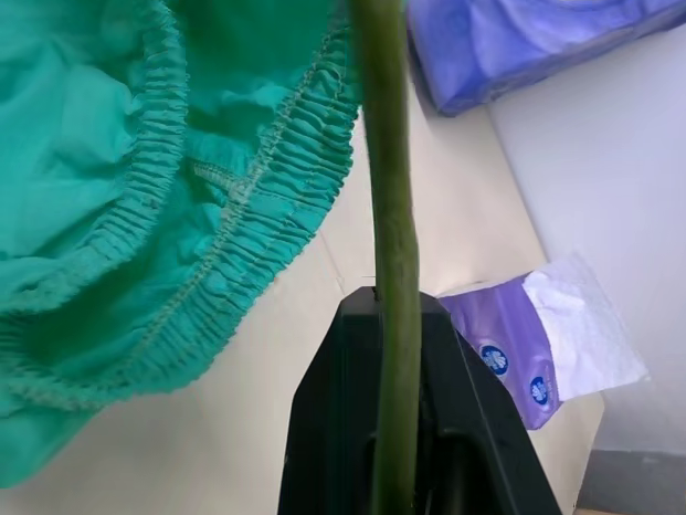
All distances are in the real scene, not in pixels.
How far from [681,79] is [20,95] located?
60.1 centimetres

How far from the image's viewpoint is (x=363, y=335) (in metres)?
0.071

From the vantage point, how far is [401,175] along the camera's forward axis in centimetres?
5.7

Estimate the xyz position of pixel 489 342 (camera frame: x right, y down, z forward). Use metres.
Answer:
(0.123, 0.071, 0.365)

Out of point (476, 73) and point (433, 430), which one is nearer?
point (433, 430)

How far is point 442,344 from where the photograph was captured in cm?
7.0

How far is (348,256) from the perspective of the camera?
0.321 m

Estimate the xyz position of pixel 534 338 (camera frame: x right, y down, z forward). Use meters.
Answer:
(0.160, 0.068, 0.366)

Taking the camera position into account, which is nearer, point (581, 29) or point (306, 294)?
point (306, 294)

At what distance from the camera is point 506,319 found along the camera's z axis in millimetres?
361

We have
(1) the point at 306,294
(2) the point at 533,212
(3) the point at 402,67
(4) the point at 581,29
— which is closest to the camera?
(3) the point at 402,67

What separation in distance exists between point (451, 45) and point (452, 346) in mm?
426

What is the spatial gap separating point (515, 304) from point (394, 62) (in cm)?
34.7

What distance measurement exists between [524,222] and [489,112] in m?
0.159

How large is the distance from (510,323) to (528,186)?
30.9 cm

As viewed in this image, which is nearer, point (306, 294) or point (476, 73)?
point (306, 294)

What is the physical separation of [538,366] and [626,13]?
32.8cm

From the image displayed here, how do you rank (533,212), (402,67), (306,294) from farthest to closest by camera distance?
(533,212)
(306,294)
(402,67)

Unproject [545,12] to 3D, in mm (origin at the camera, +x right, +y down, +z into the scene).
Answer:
(189, -228, 407)

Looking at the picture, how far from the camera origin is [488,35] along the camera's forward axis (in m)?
0.417

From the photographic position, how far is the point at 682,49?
471 millimetres

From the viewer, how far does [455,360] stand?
68 millimetres

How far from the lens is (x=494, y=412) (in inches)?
2.45
